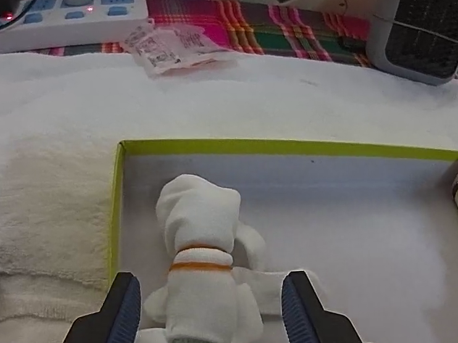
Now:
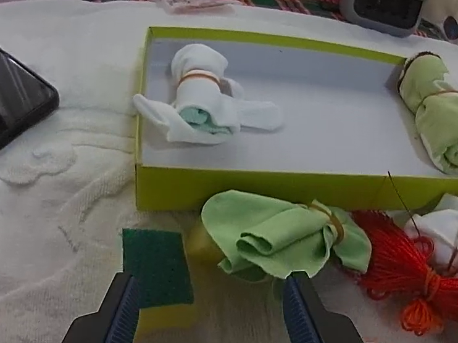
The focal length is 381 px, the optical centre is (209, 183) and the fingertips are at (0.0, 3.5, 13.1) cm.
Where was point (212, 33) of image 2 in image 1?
[217, 144]
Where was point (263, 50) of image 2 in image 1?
[289, 162]
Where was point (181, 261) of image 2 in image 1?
out of view
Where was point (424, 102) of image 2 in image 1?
out of view
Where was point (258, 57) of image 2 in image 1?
[283, 170]
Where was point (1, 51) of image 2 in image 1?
out of view
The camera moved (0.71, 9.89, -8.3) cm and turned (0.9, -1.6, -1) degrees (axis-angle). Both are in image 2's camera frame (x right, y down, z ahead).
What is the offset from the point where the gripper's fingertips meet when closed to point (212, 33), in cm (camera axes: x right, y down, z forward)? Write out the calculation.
Match in image 1: (217, 144)
Lens distortion: too large to triangulate
Estimated depth ≈ 27.7 cm
Right of the camera ≈ 0.3 cm
Down from the camera ≈ -11.6 cm
From the fingertips = (right, down, depth) - fingertips = (0.3, -11.6, 27.7) - (0.0, 3.5, 13.1) = (0.3, -15.1, 14.6) cm
Would closing now pinch that exact spot? no
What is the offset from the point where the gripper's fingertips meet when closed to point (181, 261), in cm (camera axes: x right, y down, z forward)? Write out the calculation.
Match in image 1: out of view, so can't triangulate
Estimated depth ≈ 15.6 cm
Right of the camera = (x - centre x) × depth / focal length = (181 - 209) × 15.6 / 381 = -1.1 cm
Down from the camera = (y - centre y) × depth / focal length = (261 - 183) × 15.6 / 381 = 3.2 cm
From the fingertips = (right, down, depth) - fingertips = (-1.1, 3.2, 15.6) - (0.0, 3.5, 13.1) = (-1.1, -0.3, 2.5) cm
Would closing now pinch that exact spot? no
